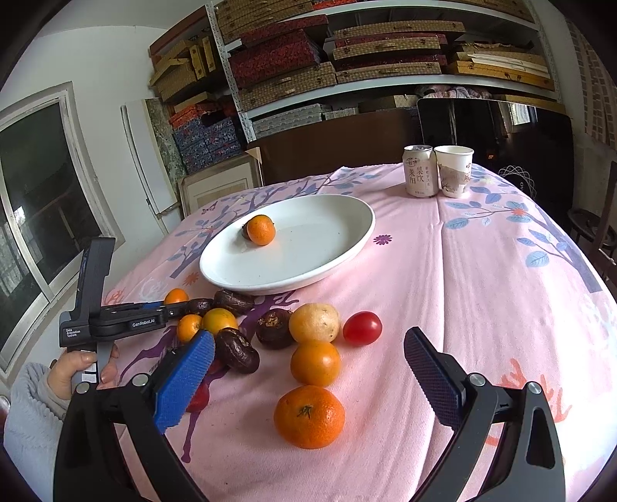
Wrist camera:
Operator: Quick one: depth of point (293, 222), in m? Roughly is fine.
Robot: 0.41 m
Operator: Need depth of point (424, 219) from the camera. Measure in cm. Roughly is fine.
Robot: 32 cm
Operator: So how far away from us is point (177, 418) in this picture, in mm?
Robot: 64 mm
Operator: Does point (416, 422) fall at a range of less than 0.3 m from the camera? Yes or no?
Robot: yes
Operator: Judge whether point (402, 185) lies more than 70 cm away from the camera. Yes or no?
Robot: no
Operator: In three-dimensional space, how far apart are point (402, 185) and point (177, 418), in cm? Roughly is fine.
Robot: 50 cm
